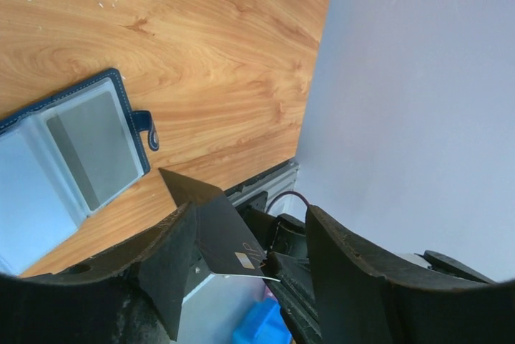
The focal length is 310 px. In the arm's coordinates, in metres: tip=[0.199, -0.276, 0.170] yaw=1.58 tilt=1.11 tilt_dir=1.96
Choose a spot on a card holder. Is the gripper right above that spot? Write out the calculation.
Card holder: at (38, 170)
Going straight down, the gripper lands at: (53, 141)
Offset right in the image ≈ -0.016 m
Offset up in the image ≈ -0.014 m
Image right, in the arm's axes = (cos(yaw), sin(yaw)) = (cos(1.58), sin(1.58)) = (-0.009, 1.000)
Image up, in the arm's axes = (-sin(yaw), cos(yaw)) = (-1.000, -0.009)
Move = offset right × image right + offset up × image up = -0.016 × (-0.009, 1.000) + (-0.014) × (-1.000, -0.009) = (0.014, -0.016) m
New position = tip + move = (0.199, -0.276) + (0.014, -0.016) = (0.213, -0.292) m
Length of the move = √(0.014² + (-0.016)²) = 0.021 m
Lined up (within 0.02 m)? 0.021 ≥ 0.02, so no
